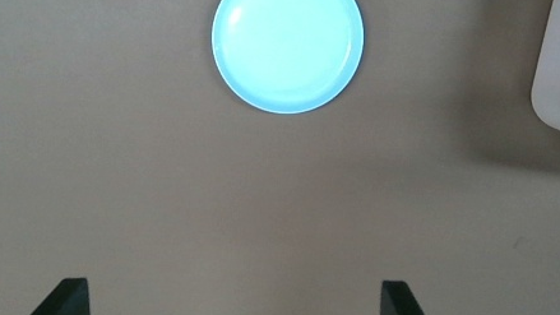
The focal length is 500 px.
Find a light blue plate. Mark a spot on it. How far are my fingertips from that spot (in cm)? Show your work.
Where the fingertips would meet: at (234, 308), depth ≈ 16.4 cm
Light blue plate: at (288, 27), depth ≈ 61.6 cm
Ahead = object depth - fingertip depth = 61.6 - 16.4 = 45.2 cm
Right of the fingertips ≈ 3.9 cm
Down from the fingertips ≈ -17.9 cm
Straight-line distance = √(ahead² + right² + down²) = √(45.2² + 3.9² + (-17.9)²) = 48.8 cm
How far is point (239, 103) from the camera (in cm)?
64.2
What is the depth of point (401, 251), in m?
0.67
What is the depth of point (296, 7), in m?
0.61
